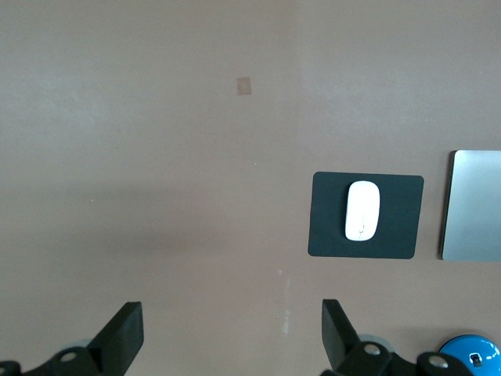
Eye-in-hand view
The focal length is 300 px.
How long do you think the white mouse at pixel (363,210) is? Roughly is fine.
4 inches
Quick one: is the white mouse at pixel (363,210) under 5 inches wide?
yep
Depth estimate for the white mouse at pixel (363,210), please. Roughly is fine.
22 inches
